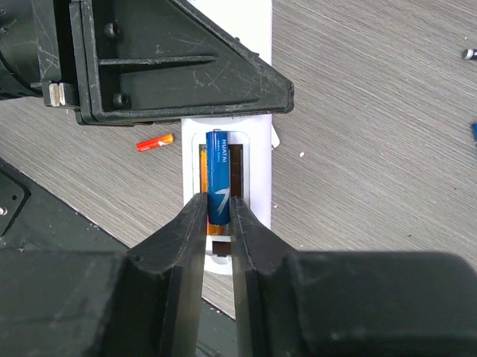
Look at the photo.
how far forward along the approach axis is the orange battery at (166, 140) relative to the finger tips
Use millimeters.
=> 158 mm along the approach axis.
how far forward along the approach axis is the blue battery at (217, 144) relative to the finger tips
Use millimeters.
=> 15 mm along the approach axis.
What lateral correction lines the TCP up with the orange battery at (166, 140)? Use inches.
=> Should be 2.3 in to the left.
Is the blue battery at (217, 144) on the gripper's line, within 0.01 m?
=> No.
